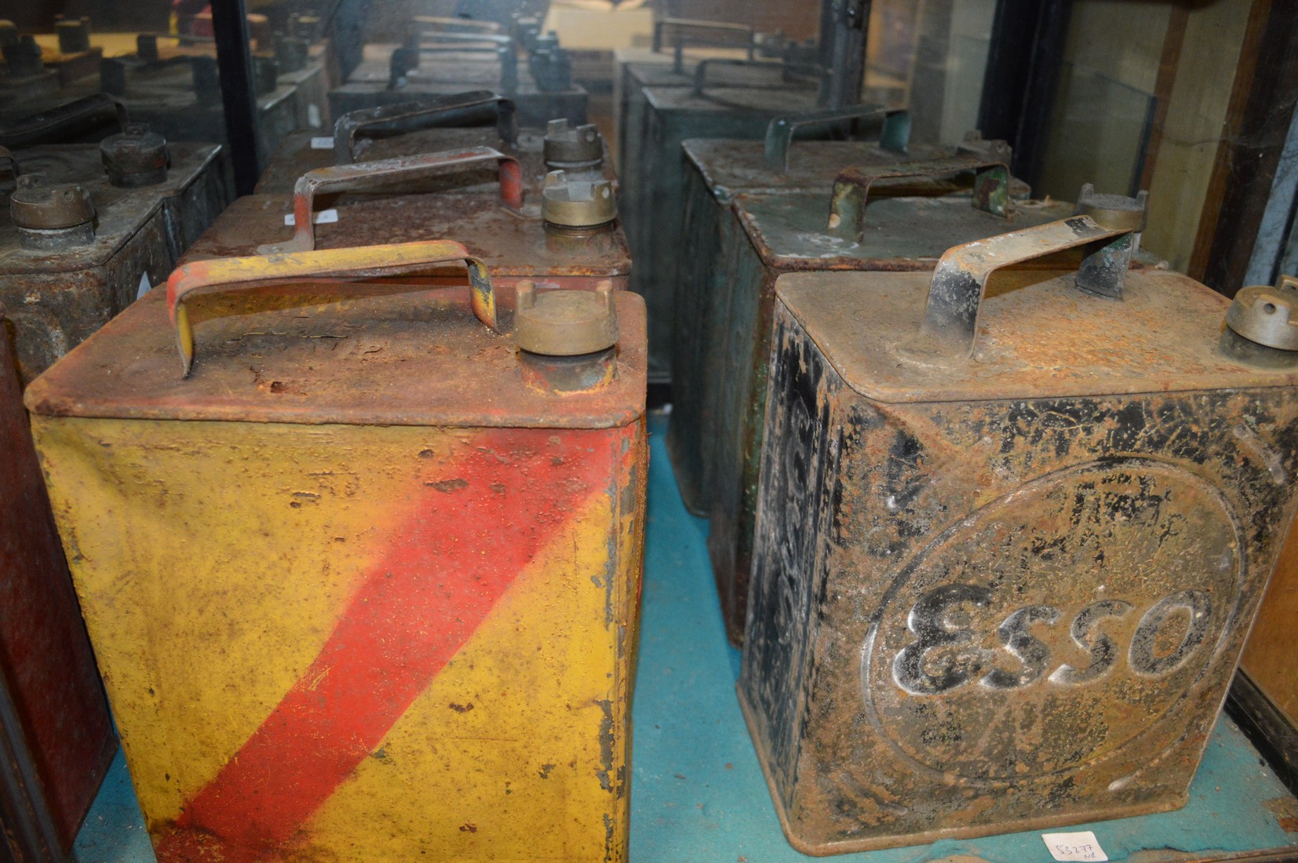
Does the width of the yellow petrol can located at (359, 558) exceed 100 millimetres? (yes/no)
Yes.
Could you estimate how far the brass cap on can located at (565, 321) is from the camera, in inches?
Somewhere near 22.6 inches.
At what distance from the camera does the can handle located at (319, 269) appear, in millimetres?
593 millimetres.
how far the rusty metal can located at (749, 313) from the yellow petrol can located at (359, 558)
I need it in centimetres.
They're about 33.9 centimetres apart.
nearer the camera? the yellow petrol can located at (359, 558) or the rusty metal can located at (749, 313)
That's the yellow petrol can.
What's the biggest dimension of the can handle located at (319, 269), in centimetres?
Around 13.9 centimetres long.
